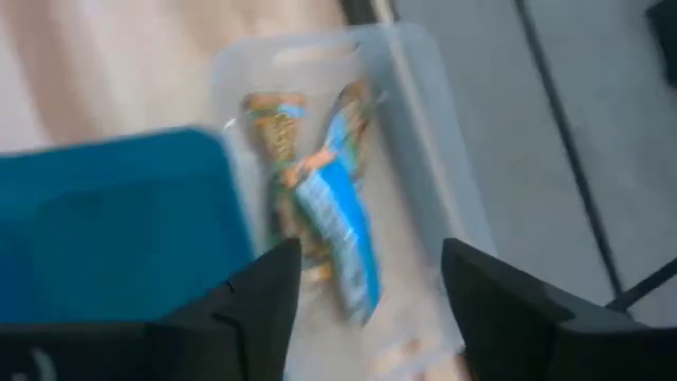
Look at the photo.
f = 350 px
[request] Does the ray from the fingers go within 0.024 meters of the blue bar at pixel 339,227?
[reply] No.
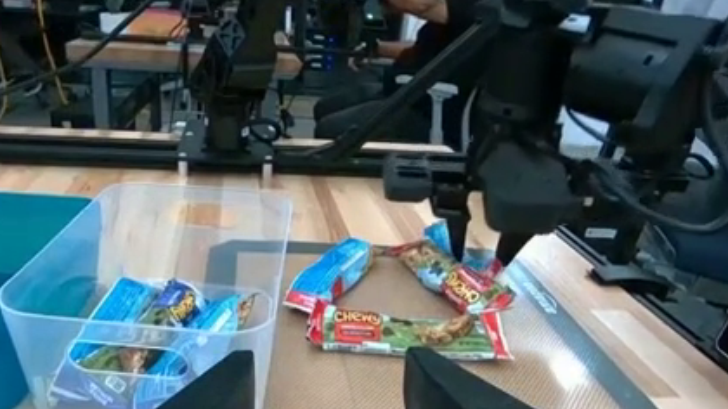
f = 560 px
[request] Does the ray from the fingers go within 0.05 meters of the tubs at pixel 136,335?
[reply] No.
